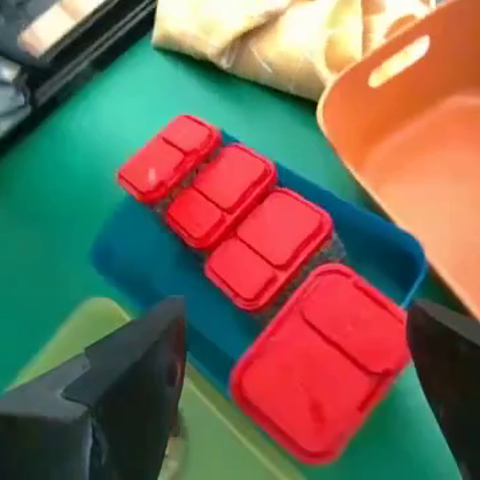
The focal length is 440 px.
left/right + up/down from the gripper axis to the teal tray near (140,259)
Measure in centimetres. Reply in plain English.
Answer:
Move 10.1 cm to the left and 7.2 cm down.
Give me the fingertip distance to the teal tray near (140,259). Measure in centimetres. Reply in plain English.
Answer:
About 23.9 cm from the teal tray near (140,259).
